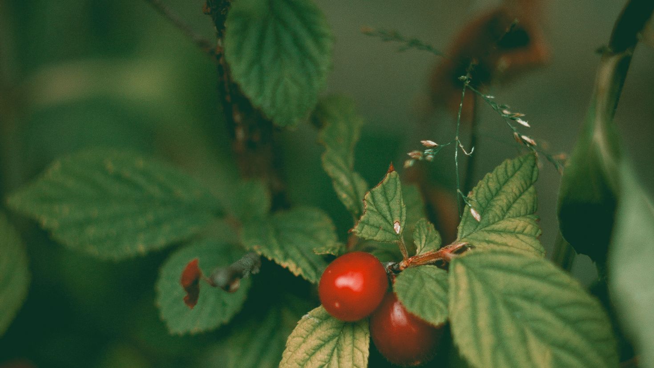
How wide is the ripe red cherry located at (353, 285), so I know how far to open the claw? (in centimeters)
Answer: 1.0 centimetres.
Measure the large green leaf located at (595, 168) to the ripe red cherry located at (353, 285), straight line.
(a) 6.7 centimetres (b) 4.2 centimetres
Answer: b
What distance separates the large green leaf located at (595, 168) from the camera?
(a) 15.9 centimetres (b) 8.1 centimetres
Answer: b
